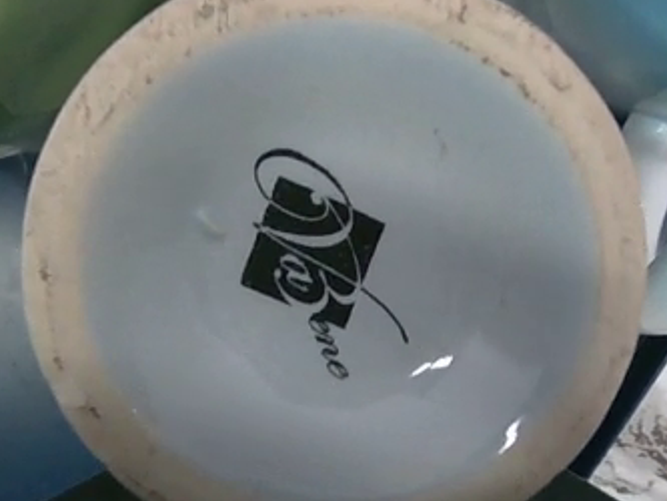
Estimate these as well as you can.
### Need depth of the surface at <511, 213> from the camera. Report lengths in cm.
8.6 centimeters

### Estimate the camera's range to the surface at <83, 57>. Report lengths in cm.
10.9 centimeters

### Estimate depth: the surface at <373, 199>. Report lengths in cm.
8.8 centimeters

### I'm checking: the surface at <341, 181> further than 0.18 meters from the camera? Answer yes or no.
no

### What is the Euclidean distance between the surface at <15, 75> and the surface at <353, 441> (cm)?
6.0 centimeters

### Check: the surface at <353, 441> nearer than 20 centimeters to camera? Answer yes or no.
yes

